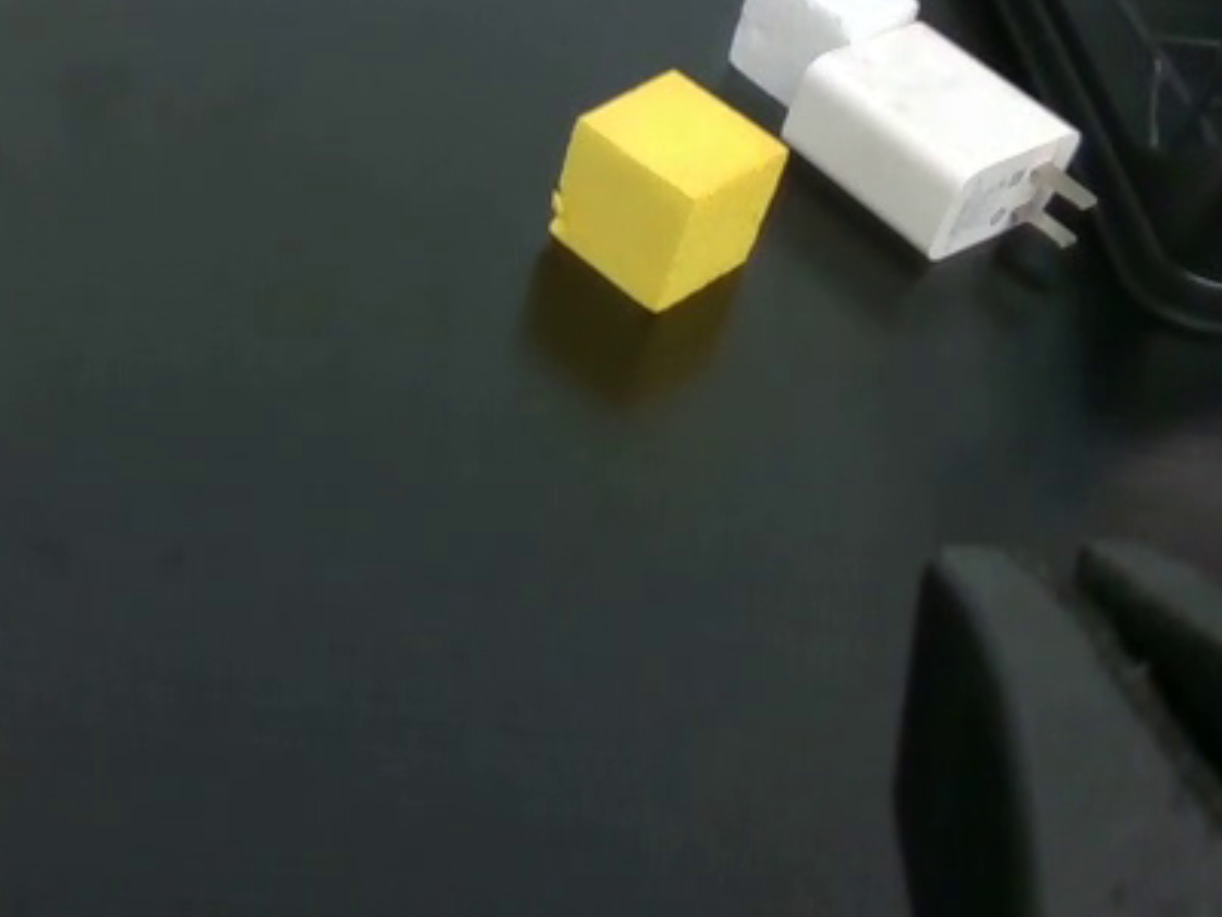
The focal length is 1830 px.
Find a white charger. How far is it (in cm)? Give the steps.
Pixel: (949, 153)
Edges: (814, 59), (1070, 240)
Span in the image = sqrt((1070 - 814)^2 + (240 - 59)^2) = 314 px
Actual span: about 7.9 cm
Depth = focal length * actual span / span in the image = 1830 * 7.9 / 314 = 46.0 cm
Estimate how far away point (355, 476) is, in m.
0.383
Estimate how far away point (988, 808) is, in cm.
9.4
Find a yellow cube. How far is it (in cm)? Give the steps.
Pixel: (665, 178)
Edges: (603, 275), (720, 104)
Span in the image = sqrt((720 - 603)^2 + (275 - 104)^2) = 207 px
Actual span: about 5.0 cm
Depth = focal length * actual span / span in the image = 1830 * 5.0 / 207 = 44.2 cm
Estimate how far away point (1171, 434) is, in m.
0.430
